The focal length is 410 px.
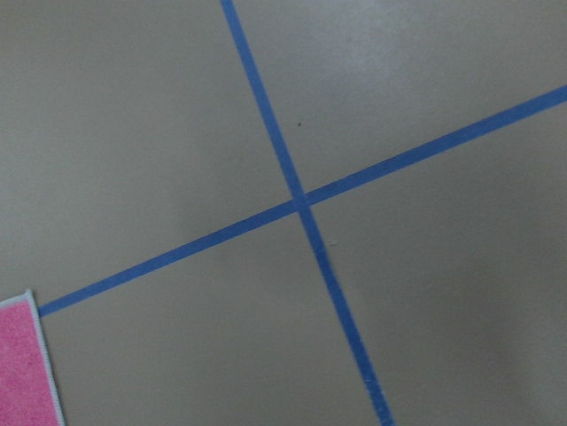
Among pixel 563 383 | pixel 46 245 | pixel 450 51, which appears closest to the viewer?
pixel 563 383

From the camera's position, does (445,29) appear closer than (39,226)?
Yes

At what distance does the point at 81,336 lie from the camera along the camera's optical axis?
36.3 centimetres

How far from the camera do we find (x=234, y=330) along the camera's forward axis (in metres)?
0.32

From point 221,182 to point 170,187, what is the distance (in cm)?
4.8

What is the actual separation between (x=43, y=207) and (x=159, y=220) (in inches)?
5.07

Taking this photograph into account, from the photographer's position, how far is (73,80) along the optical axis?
0.39 meters

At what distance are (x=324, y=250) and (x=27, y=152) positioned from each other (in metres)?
0.31

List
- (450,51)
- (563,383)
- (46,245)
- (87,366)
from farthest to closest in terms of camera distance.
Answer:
(46,245) → (87,366) → (450,51) → (563,383)

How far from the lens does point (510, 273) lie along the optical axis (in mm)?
266

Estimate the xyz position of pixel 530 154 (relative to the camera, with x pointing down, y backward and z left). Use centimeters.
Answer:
(-3.7, -26.8, -16.2)

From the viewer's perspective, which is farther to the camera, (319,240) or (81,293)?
(81,293)

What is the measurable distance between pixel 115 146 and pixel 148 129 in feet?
0.12

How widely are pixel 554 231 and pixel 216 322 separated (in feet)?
0.81

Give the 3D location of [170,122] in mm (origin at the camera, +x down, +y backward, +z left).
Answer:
(-76, -353, 98)

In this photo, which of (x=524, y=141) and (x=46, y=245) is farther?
(x=46, y=245)

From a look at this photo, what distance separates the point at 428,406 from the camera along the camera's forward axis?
0.28 m

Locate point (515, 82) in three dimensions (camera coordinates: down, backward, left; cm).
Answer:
(-8.7, -27.4, -15.6)

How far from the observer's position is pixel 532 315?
0.26m

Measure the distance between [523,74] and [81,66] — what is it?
0.37 m

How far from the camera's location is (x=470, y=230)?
0.28 m

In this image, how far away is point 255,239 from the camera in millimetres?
321

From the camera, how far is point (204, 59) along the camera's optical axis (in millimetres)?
347
